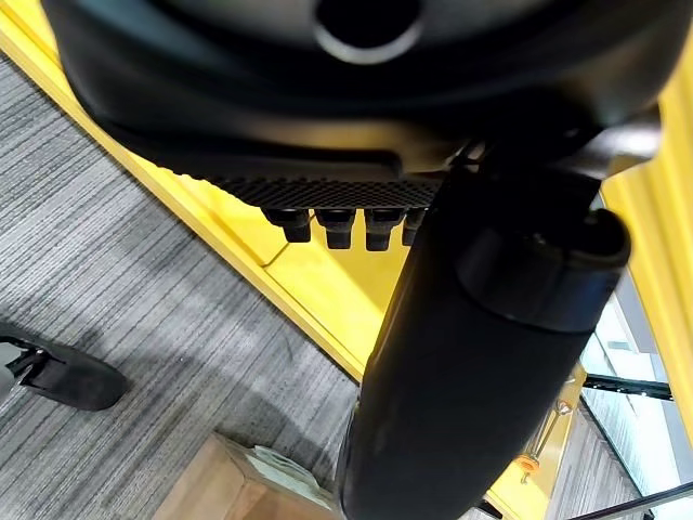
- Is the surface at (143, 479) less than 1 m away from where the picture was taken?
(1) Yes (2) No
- (1) Yes
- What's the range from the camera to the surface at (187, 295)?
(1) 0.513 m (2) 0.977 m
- (1) 0.513 m
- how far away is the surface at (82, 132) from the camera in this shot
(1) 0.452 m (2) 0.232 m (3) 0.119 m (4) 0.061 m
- (1) 0.452 m
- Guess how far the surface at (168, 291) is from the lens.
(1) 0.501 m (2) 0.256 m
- (1) 0.501 m
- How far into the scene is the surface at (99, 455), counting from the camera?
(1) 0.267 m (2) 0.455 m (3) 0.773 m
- (2) 0.455 m
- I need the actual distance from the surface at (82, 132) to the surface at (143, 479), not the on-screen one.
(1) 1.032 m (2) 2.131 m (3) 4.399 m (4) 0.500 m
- (4) 0.500 m
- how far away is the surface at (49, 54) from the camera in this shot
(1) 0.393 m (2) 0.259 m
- (2) 0.259 m
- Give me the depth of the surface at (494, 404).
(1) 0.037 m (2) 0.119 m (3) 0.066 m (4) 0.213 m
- (3) 0.066 m
